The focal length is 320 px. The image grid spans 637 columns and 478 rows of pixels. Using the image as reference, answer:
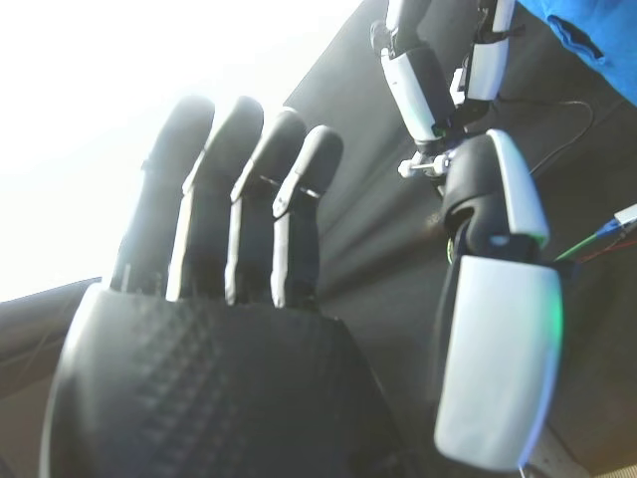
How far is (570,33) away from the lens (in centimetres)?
37.1
